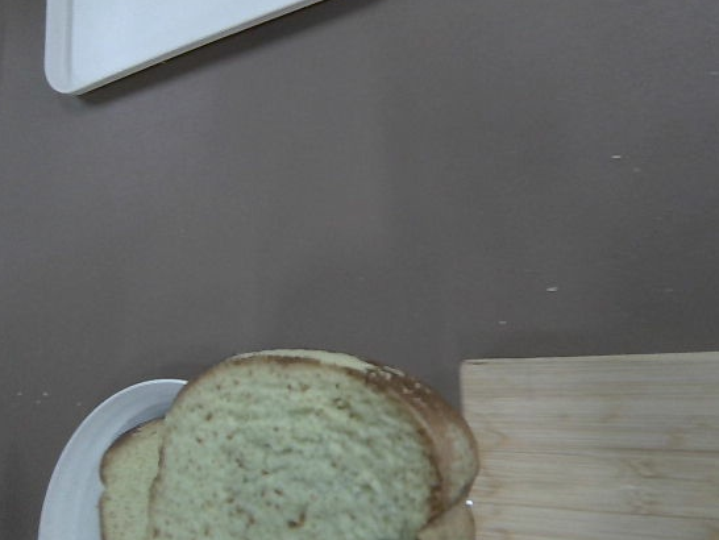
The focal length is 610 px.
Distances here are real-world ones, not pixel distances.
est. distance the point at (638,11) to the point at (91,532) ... 44 centimetres
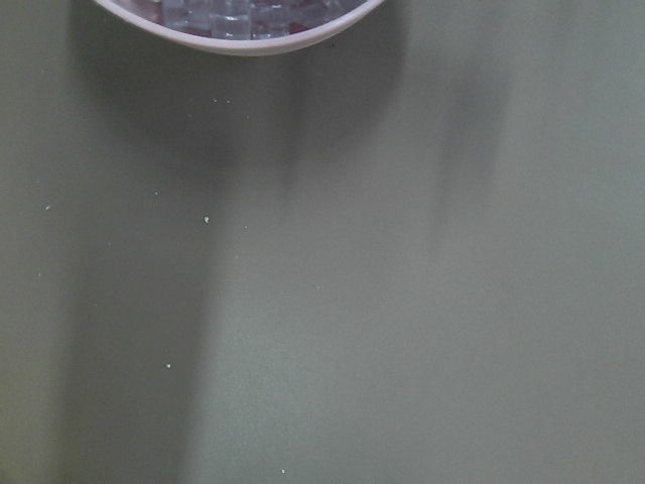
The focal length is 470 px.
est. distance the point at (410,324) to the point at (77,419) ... 23 centimetres
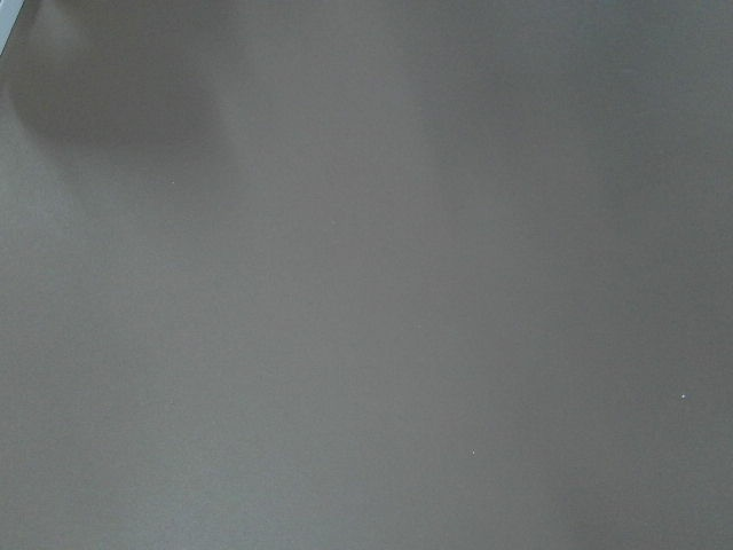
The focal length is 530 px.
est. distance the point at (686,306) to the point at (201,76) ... 32 centimetres
